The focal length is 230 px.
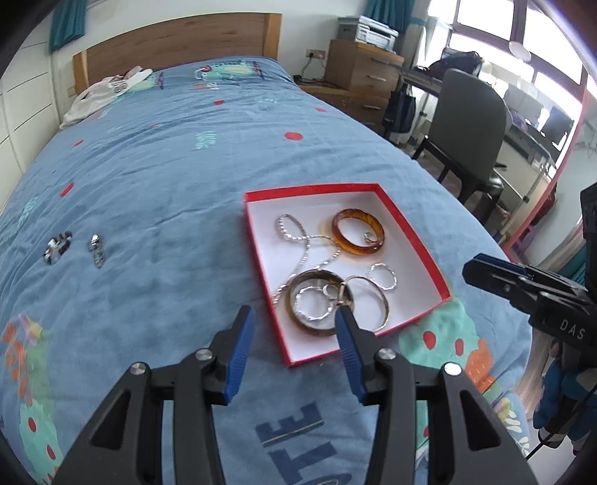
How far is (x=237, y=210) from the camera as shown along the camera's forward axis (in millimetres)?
300

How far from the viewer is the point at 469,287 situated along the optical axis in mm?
263

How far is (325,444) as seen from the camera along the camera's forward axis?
5.94 inches

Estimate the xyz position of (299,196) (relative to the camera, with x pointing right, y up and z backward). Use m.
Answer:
(0.005, 0.074, -0.305)

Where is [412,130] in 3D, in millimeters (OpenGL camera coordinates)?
(990, 1018, -1553)

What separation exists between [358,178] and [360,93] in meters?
1.52

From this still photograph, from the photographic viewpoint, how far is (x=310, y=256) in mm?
276

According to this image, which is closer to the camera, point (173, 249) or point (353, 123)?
point (173, 249)

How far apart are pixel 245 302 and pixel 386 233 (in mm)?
216

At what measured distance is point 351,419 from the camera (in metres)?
0.17

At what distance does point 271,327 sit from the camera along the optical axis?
21.2 centimetres

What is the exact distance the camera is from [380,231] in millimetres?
305

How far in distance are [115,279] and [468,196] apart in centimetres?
122.1

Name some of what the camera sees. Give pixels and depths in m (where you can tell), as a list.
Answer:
- small silver ring bracelet (381, 275)
- dark brown bangle (298, 321)
- grey chair (469, 123): 0.658 m
- amber bangle (358, 232)
- wooden headboard (175, 45)
- white garment (100, 93)

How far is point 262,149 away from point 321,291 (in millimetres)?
318

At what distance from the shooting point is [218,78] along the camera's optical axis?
0.91 m

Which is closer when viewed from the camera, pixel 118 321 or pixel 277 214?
pixel 118 321

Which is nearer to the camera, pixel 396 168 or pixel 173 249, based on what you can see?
pixel 173 249
